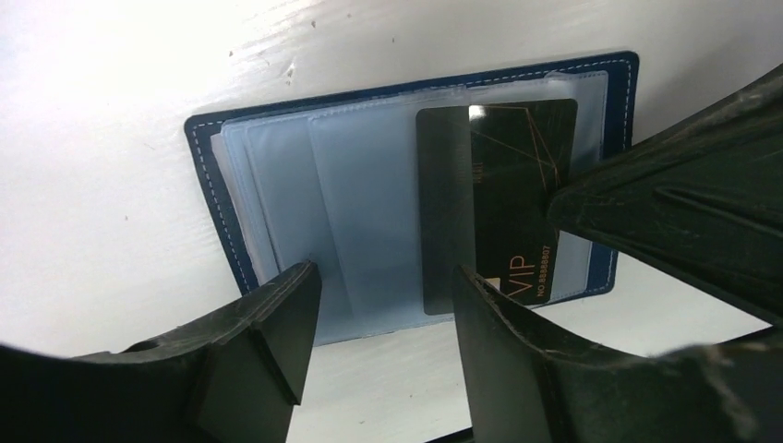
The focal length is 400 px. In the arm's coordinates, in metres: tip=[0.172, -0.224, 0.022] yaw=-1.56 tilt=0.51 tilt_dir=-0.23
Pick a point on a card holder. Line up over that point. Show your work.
Card holder: pixel (277, 174)
Spot straight below the gripper: (381, 257)
Offset right in the image ≈ -0.037 m
Offset up in the image ≈ 0.035 m
Image right, in the arm's axes = (cos(yaw), sin(yaw)) = (cos(-1.56), sin(-1.56)) = (0.011, -1.000)
Image up, in the arm's axes = (-sin(yaw), cos(yaw)) = (1.000, 0.011)
Move = offset right × image right + offset up × image up = -0.037 × (0.011, -1.000) + 0.035 × (1.000, 0.011) = (0.035, 0.037) m
New position = tip + move = (0.172, -0.224) + (0.035, 0.037) = (0.207, -0.187) m
Length of the move = √(0.035² + 0.037²) = 0.051 m
Lined up before the move (within 0.02 m)? 0.051 ≥ 0.02, so no
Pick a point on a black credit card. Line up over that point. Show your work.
Black credit card: pixel (517, 197)
Spot straight below the gripper: (381, 257)
Offset right in the image ≈ 0.051 m
Offset up in the image ≈ 0.024 m
Image right, in the arm's axes = (cos(yaw), sin(yaw)) = (cos(-1.56), sin(-1.56)) = (0.011, -1.000)
Image up, in the arm's axes = (-sin(yaw), cos(yaw)) = (1.000, 0.011)
Move = offset right × image right + offset up × image up = 0.051 × (0.011, -1.000) + 0.024 × (1.000, 0.011) = (0.025, -0.051) m
New position = tip + move = (0.172, -0.224) + (0.025, -0.051) = (0.197, -0.275) m
Length of the move = √(0.025² + (-0.051)²) = 0.057 m
Lined up before the move (within 0.02 m)? 0.057 ≥ 0.02, so no
